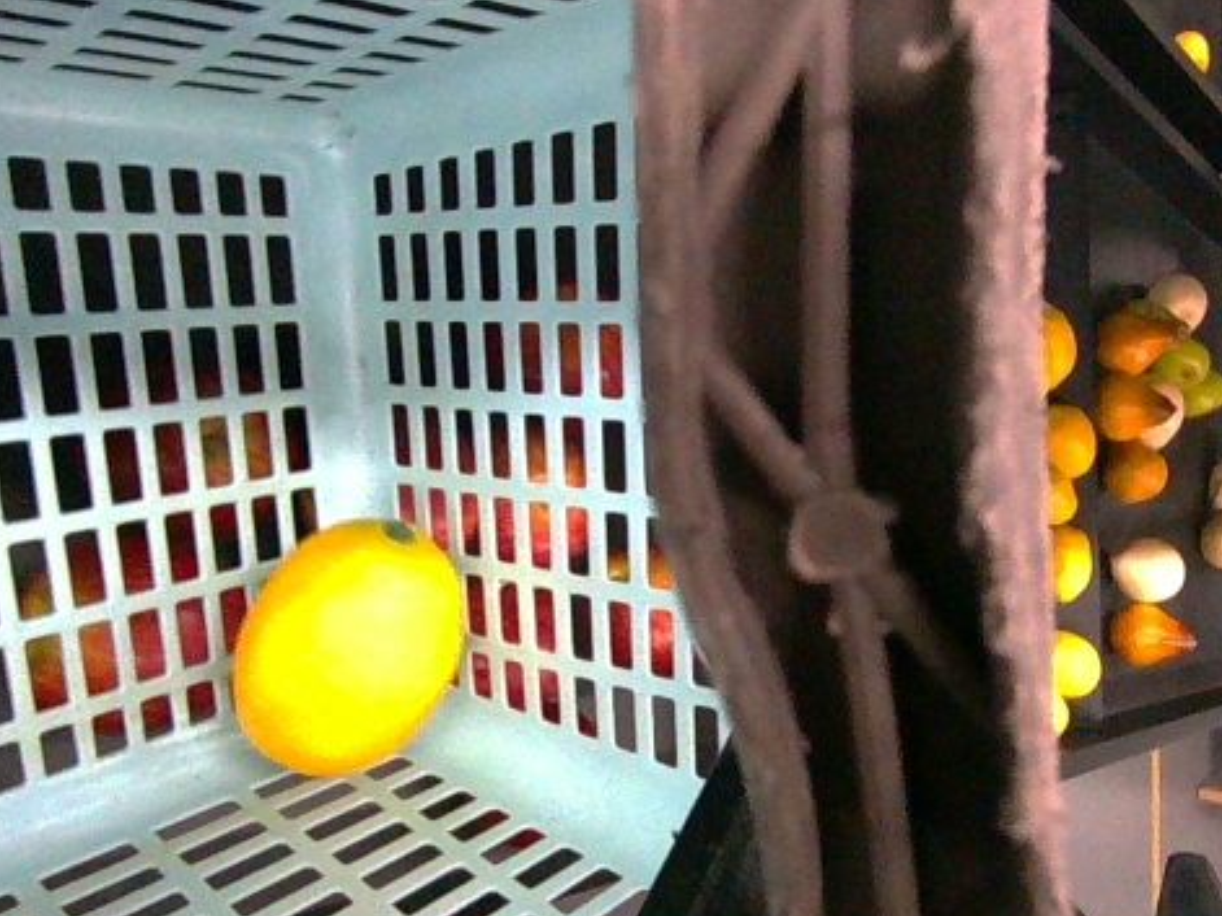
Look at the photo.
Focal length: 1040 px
the lemon depth (from camera)	0.30 m
true width of the lemon	0.06 m
